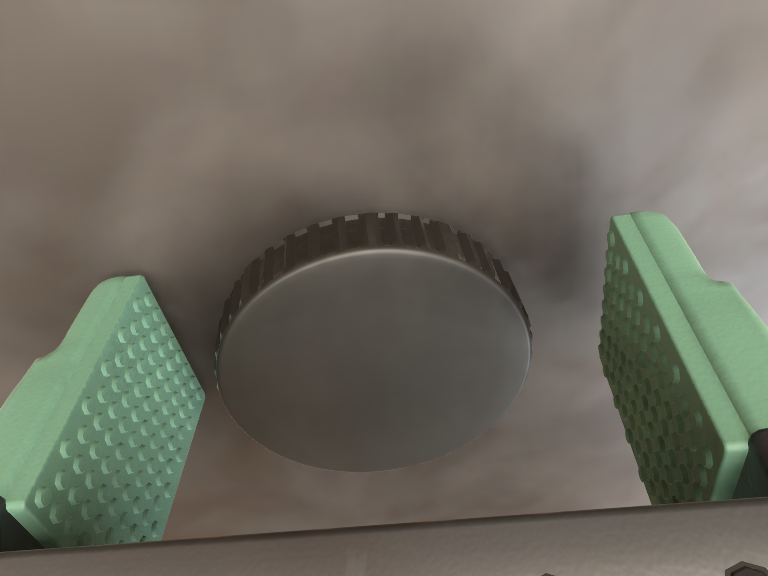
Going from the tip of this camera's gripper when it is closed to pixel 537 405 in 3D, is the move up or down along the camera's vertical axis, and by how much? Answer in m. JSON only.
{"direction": "down", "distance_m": 0.025}

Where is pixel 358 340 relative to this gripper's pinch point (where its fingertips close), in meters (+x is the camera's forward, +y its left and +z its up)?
(-0.006, 0.005, -0.005)

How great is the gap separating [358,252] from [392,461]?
0.063 metres

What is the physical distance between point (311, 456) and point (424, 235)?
2.51 inches

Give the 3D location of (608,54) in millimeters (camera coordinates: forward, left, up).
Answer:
(107, -39, 41)

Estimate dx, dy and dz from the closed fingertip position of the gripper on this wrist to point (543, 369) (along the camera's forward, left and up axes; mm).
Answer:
(25, -41, -15)

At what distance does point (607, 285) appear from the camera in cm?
12.1

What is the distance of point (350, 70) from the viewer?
0.105 meters

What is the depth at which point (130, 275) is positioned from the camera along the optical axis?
0.126 metres

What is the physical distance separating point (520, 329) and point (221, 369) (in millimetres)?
62

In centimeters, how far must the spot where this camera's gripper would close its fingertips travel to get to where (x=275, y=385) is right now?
2.7

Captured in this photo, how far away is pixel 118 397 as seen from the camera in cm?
11.1

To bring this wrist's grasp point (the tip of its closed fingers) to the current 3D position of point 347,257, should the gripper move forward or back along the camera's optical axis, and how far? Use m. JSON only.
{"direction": "back", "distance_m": 0.019}

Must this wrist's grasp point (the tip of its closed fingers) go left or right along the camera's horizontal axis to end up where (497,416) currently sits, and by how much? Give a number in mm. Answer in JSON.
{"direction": "right", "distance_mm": 27}

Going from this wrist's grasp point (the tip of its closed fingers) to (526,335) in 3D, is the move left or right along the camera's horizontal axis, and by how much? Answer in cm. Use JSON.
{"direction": "right", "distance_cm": 3.0}

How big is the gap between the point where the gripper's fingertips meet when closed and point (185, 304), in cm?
4.2

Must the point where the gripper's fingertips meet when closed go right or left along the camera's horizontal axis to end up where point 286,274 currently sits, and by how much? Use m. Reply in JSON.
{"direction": "left", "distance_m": 0.018}

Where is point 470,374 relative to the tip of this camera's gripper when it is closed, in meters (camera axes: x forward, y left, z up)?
(0.004, -0.019, -0.013)

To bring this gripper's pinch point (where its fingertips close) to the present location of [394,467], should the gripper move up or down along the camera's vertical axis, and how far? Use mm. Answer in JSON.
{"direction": "down", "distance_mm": 39}

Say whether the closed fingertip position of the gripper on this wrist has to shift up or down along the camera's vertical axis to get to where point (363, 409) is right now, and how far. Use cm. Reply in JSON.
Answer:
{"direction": "down", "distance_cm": 2.1}
